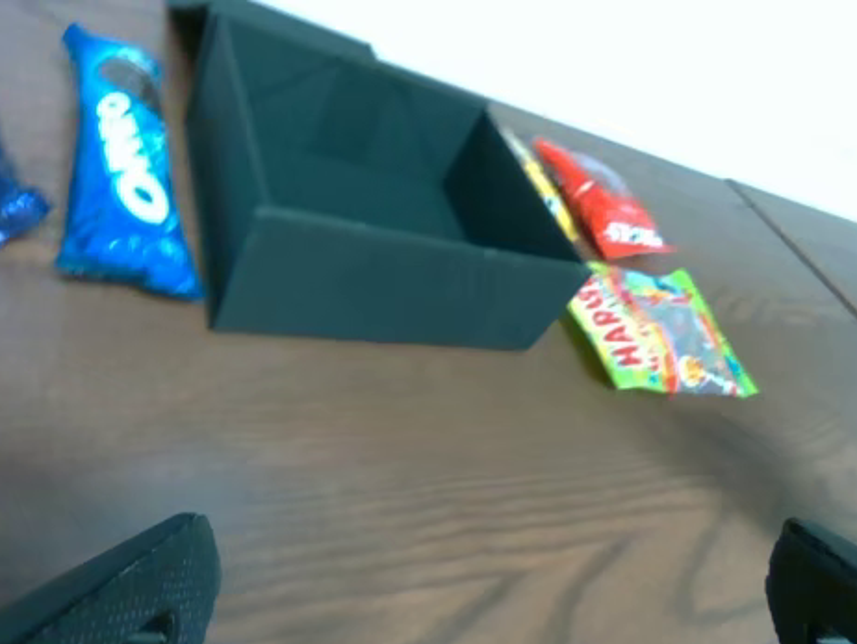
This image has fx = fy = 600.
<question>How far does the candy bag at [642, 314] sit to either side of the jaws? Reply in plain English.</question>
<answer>With respect to the gripper tips, the lateral displacement of the candy bag at [642, 314] is 5.0 inches to the right.</answer>
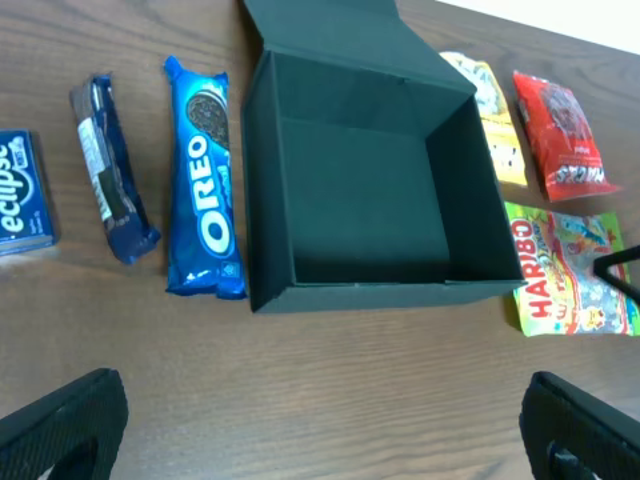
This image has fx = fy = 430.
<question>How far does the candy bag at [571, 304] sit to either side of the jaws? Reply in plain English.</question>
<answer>With respect to the gripper tips, the lateral displacement of the candy bag at [571, 304] is 9.9 inches to the right.</answer>
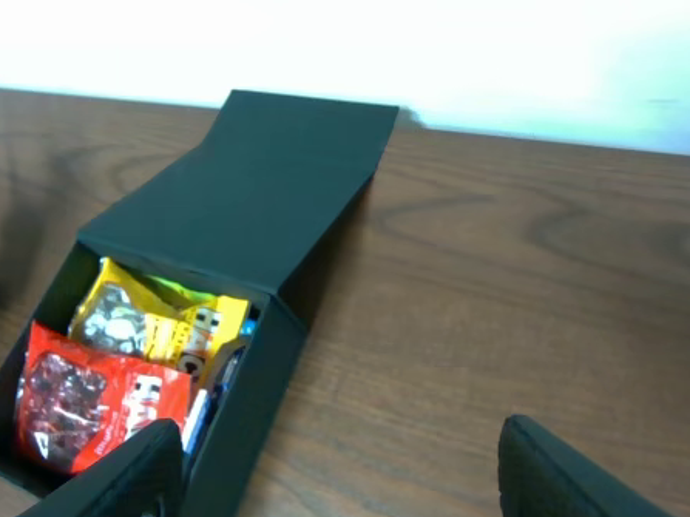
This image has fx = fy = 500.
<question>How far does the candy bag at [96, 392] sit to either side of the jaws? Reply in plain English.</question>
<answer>With respect to the gripper tips, the lateral displacement of the candy bag at [96, 392] is 6.8 inches to the left.</answer>
